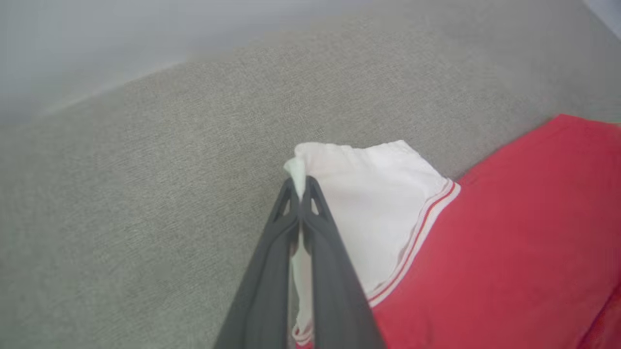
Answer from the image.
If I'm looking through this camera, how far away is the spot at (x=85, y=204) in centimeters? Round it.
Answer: Roughly 19 cm from the viewpoint.
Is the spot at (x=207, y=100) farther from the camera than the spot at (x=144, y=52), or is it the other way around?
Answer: The spot at (x=144, y=52).
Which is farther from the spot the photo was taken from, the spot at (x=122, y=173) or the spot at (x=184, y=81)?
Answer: The more distant is the spot at (x=184, y=81).
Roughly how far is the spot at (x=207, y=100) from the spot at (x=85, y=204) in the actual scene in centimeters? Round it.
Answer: Roughly 14 cm in a straight line.
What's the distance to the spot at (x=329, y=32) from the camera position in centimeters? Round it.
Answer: 28 cm from the camera.
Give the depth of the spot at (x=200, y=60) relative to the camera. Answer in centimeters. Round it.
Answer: About 25 cm from the camera.
